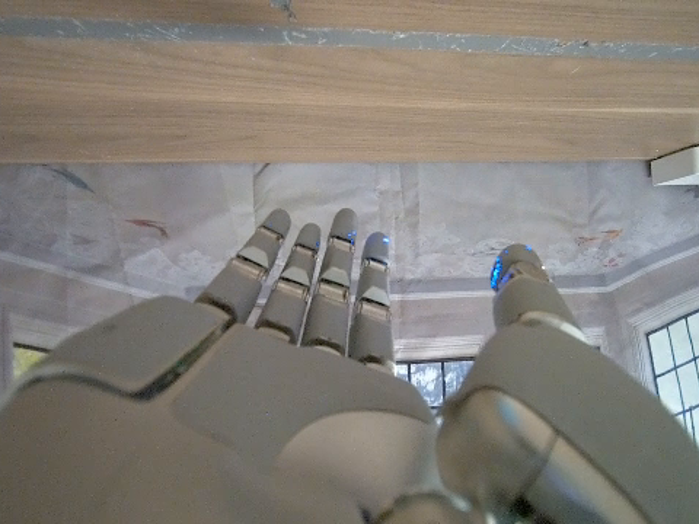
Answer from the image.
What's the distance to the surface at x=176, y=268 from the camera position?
Looks like 46.1 centimetres.
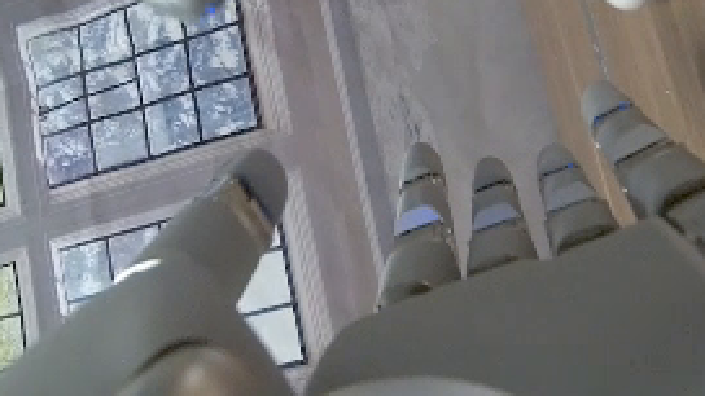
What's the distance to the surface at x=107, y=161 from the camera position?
Looks like 67.7 centimetres.
